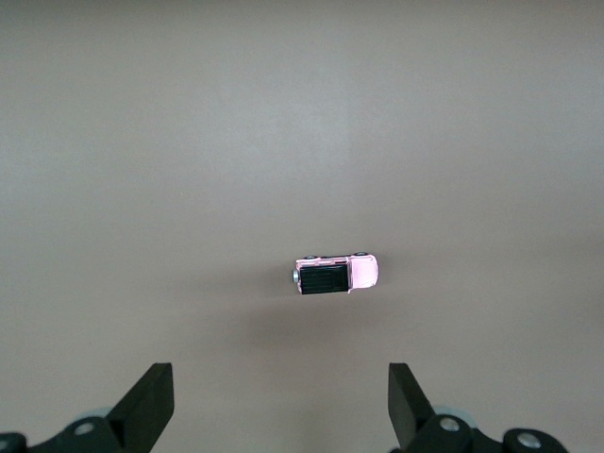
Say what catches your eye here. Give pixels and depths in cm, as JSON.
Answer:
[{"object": "pink jeep toy", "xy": [335, 276], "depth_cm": 54.2}]

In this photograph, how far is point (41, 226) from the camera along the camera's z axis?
571 mm

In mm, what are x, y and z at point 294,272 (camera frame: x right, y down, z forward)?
(-15, 63, 553)

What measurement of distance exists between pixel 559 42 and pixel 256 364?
68.7cm

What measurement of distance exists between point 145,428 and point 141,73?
550 millimetres

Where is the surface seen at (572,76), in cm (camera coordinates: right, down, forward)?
(40.7, -23.4, 55.2)

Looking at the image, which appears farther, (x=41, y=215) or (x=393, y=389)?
(x=41, y=215)

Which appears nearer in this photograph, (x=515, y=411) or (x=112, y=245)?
(x=112, y=245)

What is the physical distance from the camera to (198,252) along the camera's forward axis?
58.1 cm

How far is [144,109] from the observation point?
550 millimetres

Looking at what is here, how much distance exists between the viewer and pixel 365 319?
599mm

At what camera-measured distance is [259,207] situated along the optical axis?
57.3 centimetres

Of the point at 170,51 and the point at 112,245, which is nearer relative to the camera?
the point at 170,51

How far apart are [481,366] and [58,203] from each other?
0.737 metres

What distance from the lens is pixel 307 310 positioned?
596 millimetres

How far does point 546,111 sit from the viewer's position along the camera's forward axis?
21.98 inches

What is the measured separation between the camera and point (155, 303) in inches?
23.25

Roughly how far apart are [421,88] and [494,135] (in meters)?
0.137
